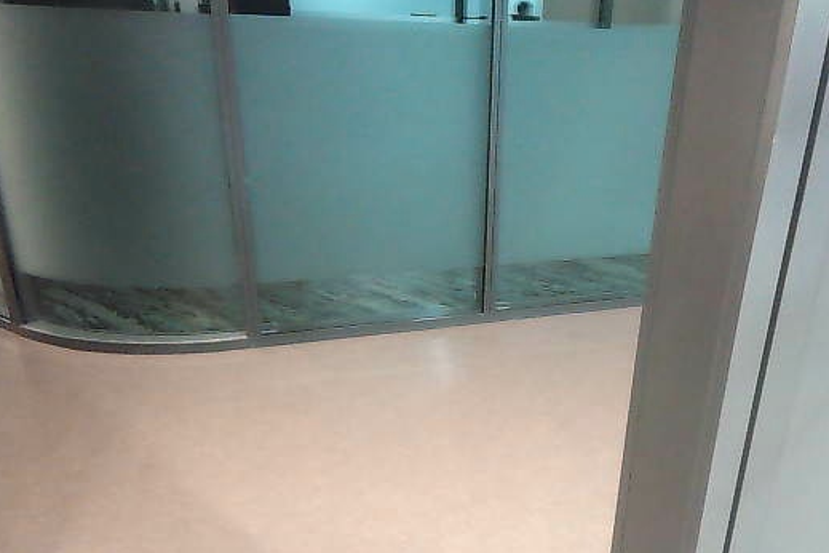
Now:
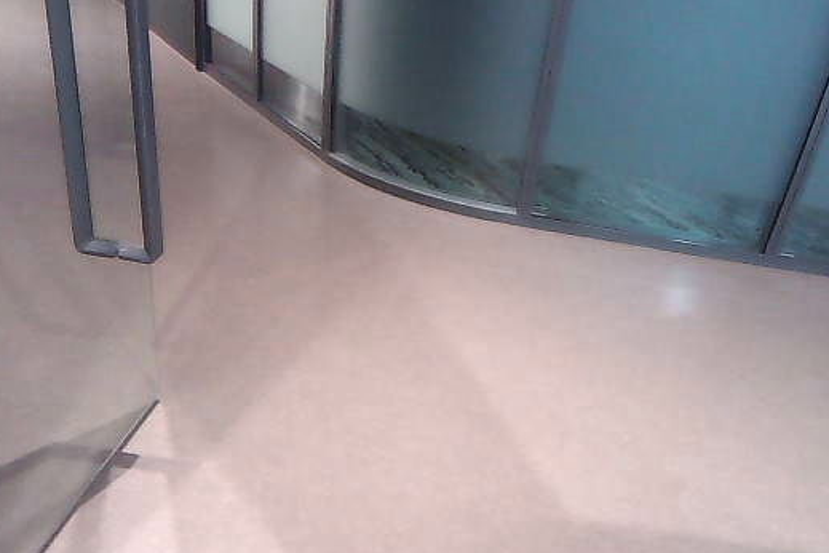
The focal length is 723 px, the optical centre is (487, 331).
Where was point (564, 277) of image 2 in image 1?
[310, 389]
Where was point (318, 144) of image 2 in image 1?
[7, 318]
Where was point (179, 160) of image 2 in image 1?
out of view
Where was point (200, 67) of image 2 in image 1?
out of view
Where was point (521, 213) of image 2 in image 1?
[252, 335]
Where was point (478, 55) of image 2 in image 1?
[161, 198]
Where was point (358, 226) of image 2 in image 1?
[76, 399]
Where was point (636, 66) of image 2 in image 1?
[321, 179]
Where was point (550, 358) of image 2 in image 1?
[314, 482]
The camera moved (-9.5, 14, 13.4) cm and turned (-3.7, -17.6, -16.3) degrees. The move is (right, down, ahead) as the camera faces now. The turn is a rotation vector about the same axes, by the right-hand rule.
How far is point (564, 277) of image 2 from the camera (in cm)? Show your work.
Match in image 1: (310, 389)
Lens distortion: small
Without the rotation = (310, 389) rotated by (3.7, 17.6, 16.3) degrees = (531, 322)
Parallax in y = 322 - 277 = 45 px
Pixels from centre = 322 - 331 = -9 px
Depth = (focal length × move down - pixels from centre × move ahead) / parallax = (723 × 14 - (-9) × 13.4) / 45 = (10122 - (-120.6)) / 45 = 10242.6 / 45 = 227.6 cm
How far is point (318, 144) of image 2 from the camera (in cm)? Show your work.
Match in image 1: (7, 318)
Lens distortion: small
Without the rotation = (7, 318) rotated by (3.7, 17.6, 16.3) degrees = (300, 187)
Parallax in y = 187 - 144 = 43 px
Pixels from centre = 187 - 331 = -144 px
Depth = (focal length × move down - pixels from centre × move ahead) / parallax = (723 × 14 - (-144) × 13.4) / 43 = (10122 - (-1929.6)) / 43 = 12051.6 / 43 = 280.3 cm
